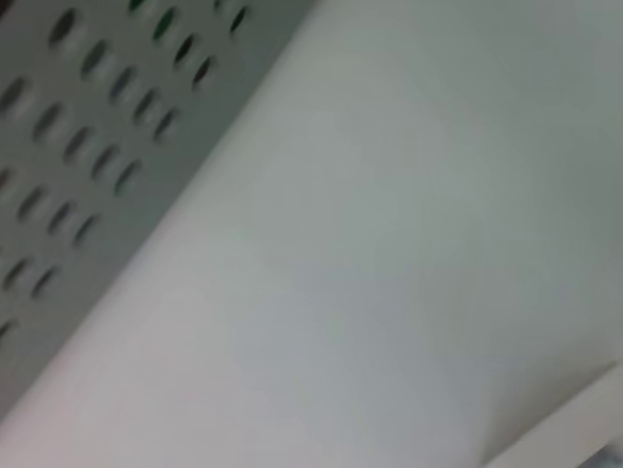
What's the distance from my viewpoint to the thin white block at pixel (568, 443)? 18.2 centimetres
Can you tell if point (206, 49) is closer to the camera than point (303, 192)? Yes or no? yes
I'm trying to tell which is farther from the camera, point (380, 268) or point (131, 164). point (380, 268)
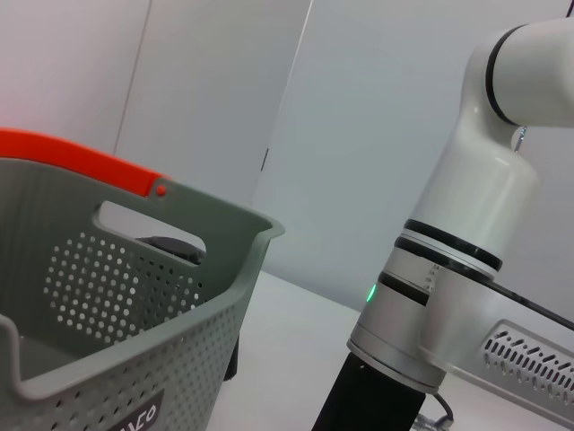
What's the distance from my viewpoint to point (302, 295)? 87.8 centimetres
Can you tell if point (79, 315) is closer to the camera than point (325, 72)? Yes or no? yes
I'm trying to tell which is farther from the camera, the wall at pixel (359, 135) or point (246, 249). the wall at pixel (359, 135)
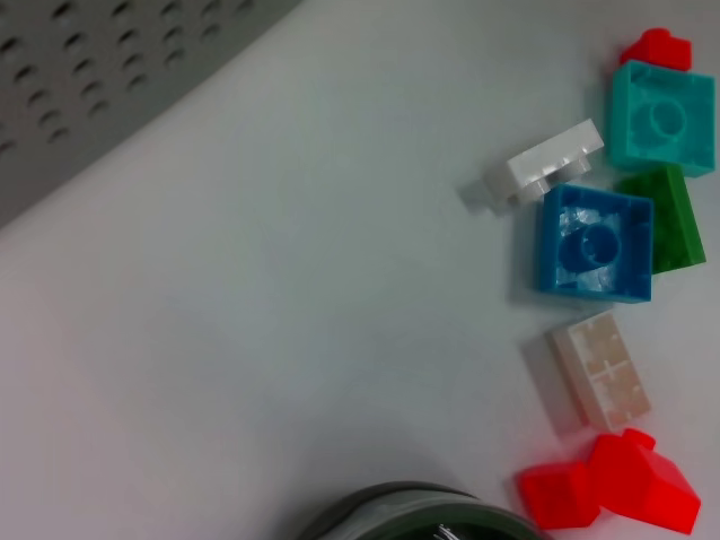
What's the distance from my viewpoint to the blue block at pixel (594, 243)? 20.8 centimetres
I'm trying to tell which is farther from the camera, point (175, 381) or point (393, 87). point (393, 87)
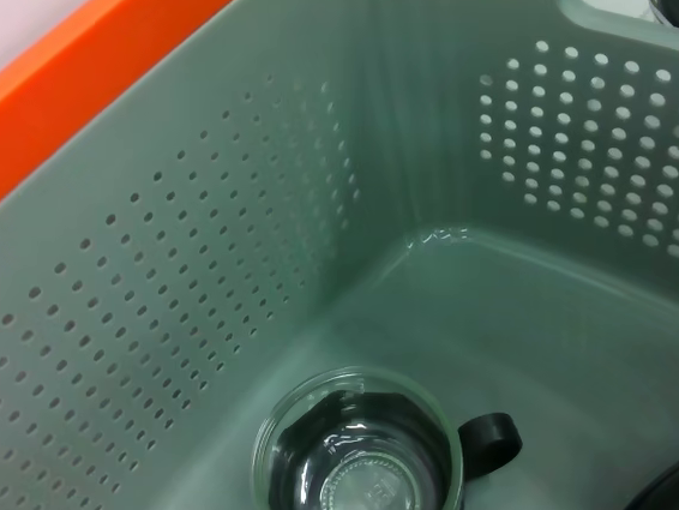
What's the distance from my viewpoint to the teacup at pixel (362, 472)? 29.1 centimetres
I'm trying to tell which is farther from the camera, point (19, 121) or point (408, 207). point (408, 207)
